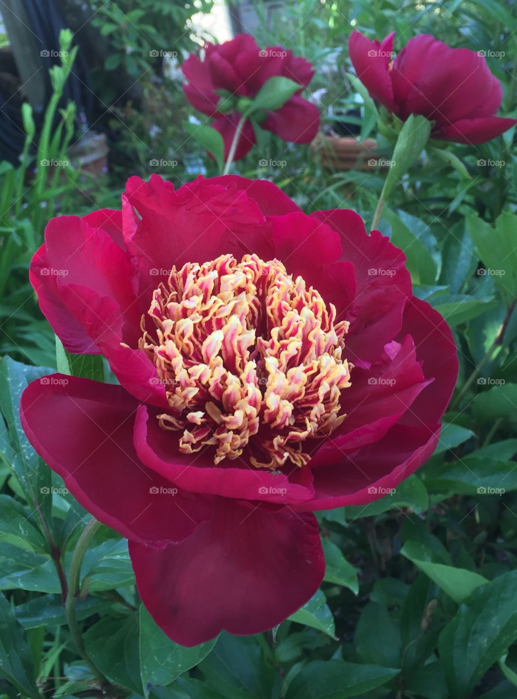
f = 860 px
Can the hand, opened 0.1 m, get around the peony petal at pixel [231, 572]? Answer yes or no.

yes

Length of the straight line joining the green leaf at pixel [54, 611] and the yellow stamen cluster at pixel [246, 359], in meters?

Somewhere around 0.134 m.

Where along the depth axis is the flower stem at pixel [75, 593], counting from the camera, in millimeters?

The flower stem at pixel [75, 593] sits about 317 mm away.

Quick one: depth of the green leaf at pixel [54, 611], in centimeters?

Looks like 34.8 cm.

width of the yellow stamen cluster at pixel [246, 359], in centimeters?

7.5 cm, roughly.

